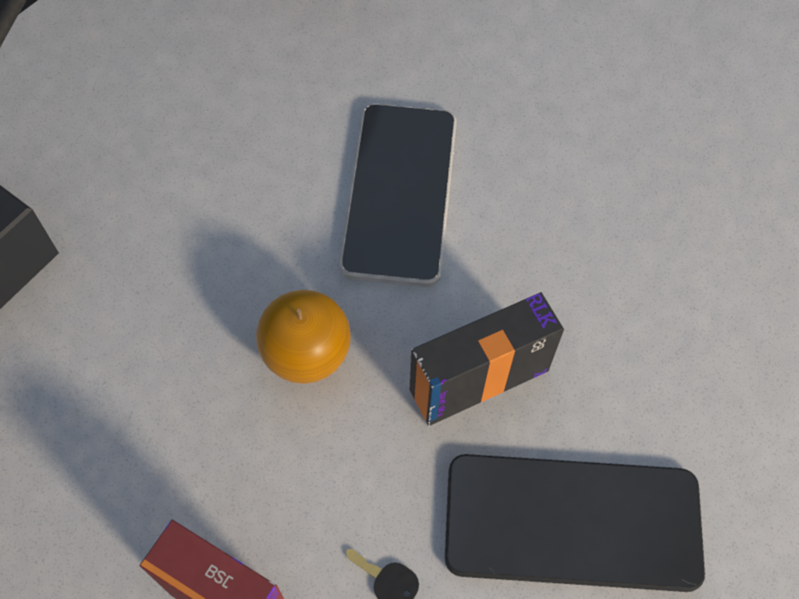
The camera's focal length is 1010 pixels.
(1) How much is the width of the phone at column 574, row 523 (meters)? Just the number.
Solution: 0.08
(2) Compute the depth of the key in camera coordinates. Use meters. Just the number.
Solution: 0.60
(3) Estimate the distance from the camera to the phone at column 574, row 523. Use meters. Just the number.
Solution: 0.61
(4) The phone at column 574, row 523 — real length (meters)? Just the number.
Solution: 0.15
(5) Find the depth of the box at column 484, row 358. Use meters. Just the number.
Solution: 0.59
